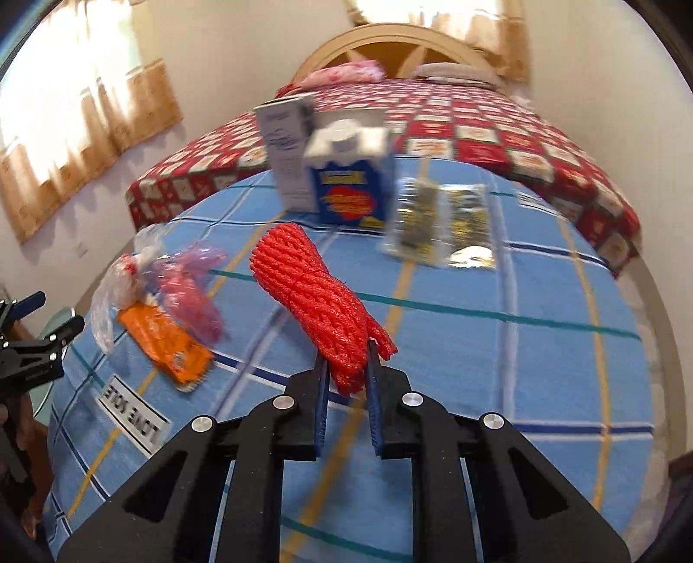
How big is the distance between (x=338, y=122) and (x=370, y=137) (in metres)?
0.03

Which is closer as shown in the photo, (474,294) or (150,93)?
(474,294)

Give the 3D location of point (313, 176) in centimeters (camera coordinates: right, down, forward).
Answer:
(-2.8, -10.4, 24.4)

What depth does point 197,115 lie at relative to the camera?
1.75m

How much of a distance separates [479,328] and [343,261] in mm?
122

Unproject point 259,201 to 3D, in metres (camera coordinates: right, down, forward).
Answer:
(-0.108, -0.108, 0.326)

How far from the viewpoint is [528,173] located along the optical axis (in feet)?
1.13

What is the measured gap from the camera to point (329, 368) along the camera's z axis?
0.338 ft

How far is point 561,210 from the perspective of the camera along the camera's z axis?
1.164 ft

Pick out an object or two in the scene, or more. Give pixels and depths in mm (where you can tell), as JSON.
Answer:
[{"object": "shiny silver packet", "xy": [442, 221], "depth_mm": 235}, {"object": "red foam net", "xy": [312, 286]}, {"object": "blue checked tablecloth", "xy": [520, 368], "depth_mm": 132}]

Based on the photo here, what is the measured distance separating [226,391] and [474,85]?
2088mm

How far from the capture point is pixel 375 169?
0.716 feet

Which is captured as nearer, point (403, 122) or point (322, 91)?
point (403, 122)

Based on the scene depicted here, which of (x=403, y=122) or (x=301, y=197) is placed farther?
(x=403, y=122)

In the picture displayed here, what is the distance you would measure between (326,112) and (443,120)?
43.9cm

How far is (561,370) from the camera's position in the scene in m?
0.12

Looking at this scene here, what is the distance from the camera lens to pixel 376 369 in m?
0.09

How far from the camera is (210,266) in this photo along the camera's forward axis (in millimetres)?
233
